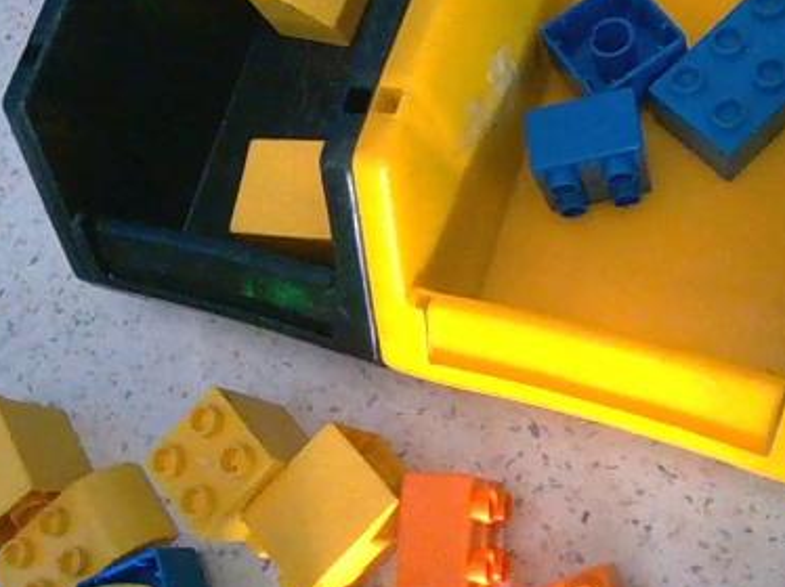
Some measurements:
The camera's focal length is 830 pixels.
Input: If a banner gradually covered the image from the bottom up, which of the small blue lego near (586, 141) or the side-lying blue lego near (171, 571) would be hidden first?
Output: The side-lying blue lego
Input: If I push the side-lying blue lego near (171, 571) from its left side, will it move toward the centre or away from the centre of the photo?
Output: Toward the centre
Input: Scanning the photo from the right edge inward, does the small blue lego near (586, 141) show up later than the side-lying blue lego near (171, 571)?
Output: No
